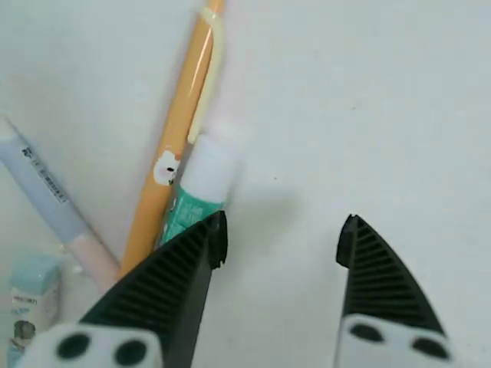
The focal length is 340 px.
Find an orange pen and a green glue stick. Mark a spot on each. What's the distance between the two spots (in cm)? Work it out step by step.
Orange pen: pixel (203, 57), depth ≈ 12.7 cm
Green glue stick: pixel (207, 180), depth ≈ 13.7 cm
Gap across the image ≈ 4.5 cm
Depth gap = 13.7 - 12.7 = 1.0 cm
Straight-line distance = sqrt(gap across the image^2 + depth gap^2) = sqrt(4.5^2 + 1.0^2) = 4.6 cm
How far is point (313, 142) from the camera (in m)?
0.141
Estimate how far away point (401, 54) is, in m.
0.130
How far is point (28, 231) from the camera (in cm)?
15.8
